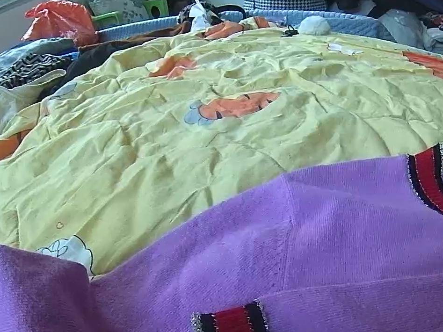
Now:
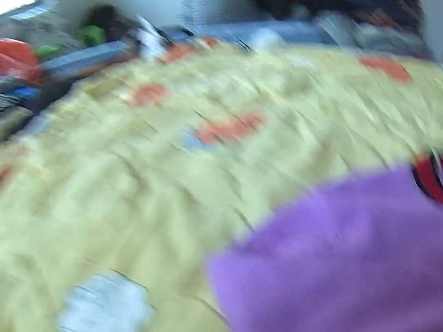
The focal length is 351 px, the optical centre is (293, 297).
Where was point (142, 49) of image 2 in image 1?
[190, 23]
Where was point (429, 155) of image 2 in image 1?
[434, 148]
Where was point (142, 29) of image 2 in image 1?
[194, 4]
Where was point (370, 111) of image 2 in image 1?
[394, 102]
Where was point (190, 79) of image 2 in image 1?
[220, 55]
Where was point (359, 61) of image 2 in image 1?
[404, 54]
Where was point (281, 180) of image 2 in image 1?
[262, 161]
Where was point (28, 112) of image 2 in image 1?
[65, 75]
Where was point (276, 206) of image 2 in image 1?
[243, 188]
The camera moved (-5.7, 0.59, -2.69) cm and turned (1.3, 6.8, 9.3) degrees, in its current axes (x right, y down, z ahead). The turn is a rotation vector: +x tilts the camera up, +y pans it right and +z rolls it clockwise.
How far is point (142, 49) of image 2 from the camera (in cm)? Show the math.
In image 1: (190, 23)
Lens distortion: too large to triangulate
Depth by eye ≈ 60.6 cm
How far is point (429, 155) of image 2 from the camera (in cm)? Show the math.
In image 1: (434, 148)
Lens distortion: too large to triangulate
Depth by eye ≈ 27.4 cm
